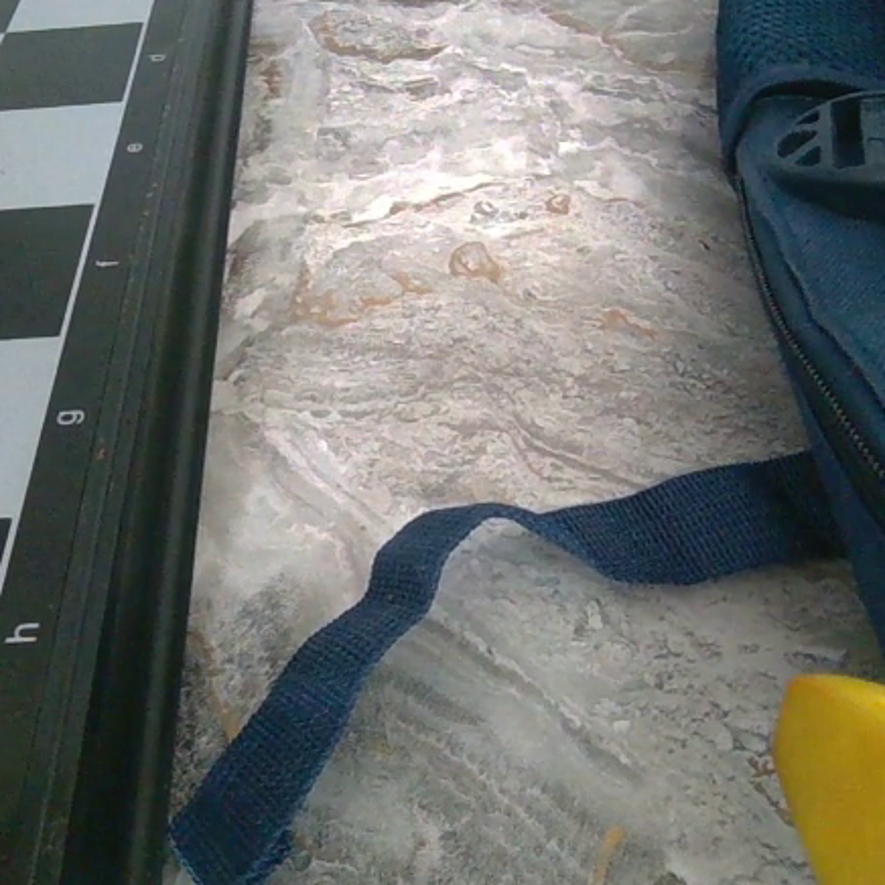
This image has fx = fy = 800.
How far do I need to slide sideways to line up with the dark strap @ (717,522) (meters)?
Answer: right 0.071
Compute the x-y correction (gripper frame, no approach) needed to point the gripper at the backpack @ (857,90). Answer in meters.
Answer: right 0.109; up 0.062
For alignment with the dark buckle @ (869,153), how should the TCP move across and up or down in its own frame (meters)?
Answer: right 0.100; up 0.052
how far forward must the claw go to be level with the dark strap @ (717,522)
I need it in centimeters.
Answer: 6.6
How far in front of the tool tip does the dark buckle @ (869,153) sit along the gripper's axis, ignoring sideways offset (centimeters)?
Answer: 9.6
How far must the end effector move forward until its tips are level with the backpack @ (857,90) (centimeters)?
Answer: 12.2
